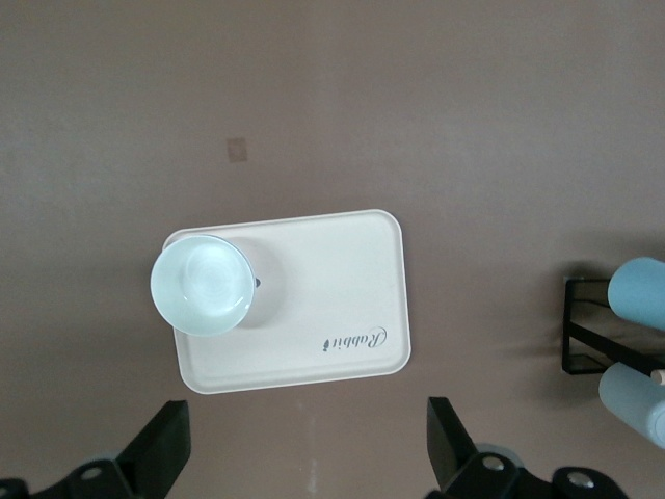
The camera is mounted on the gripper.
Q: Estimate the camera's range to the spot at pixel column 203, row 418.
A: 54.6 centimeters
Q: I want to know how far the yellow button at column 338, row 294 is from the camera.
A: Not in the image
Q: Say whether the tray at column 333, row 282 is located less than 100 centimeters from the camera that shot this.
A: Yep
Q: How far does the spot at pixel column 280, row 117 sit from the bowl at column 203, row 284?
A: 23.1 centimeters
Q: Work out how far the spot at pixel column 387, row 375 is from the spot at pixel column 160, row 89.
A: 47.1 centimeters
